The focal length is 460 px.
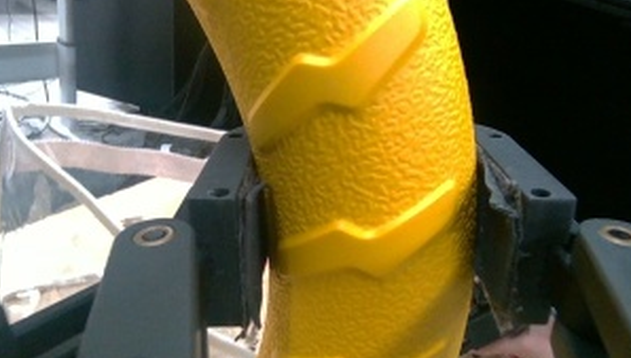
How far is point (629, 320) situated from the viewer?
0.06 meters

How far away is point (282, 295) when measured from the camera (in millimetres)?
90

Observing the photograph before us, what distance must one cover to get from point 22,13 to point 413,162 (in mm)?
2333

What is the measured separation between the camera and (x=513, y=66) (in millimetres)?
1171

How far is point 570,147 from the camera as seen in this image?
1155mm

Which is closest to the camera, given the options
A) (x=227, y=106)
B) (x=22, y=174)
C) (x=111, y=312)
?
(x=111, y=312)

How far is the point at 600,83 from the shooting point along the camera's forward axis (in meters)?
1.07

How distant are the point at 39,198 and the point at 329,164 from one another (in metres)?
0.31

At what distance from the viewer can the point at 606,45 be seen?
40.82 inches

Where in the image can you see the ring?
(361,155)

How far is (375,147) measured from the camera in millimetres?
77

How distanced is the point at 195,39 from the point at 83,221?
1643 millimetres

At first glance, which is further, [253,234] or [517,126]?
[517,126]

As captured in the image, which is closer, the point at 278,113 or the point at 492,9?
the point at 278,113

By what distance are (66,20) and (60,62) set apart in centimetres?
17.2

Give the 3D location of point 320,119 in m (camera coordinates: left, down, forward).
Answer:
(-0.001, -0.010, 0.077)

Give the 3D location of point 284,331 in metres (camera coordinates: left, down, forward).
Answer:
(0.006, 0.030, 0.091)

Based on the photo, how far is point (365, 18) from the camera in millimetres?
72
